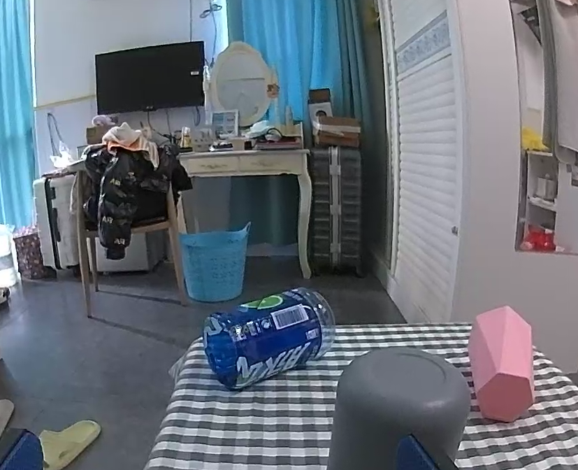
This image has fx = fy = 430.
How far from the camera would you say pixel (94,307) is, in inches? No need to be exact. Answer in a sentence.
Looking through the camera, pixel (94,307) is about 76 inches away.
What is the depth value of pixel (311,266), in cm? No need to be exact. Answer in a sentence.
The range from the camera to pixel (311,266) is 244 centimetres.
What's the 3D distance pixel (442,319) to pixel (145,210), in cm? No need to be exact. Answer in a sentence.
The Euclidean distance from pixel (442,319) to pixel (145,210) measures 125 centimetres.
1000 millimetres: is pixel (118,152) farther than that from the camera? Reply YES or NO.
YES
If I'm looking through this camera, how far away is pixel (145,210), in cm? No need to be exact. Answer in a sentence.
Pixel (145,210) lies at roughly 176 centimetres from the camera.
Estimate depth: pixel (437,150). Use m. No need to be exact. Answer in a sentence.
The camera sees pixel (437,150) at a depth of 1.42 metres.
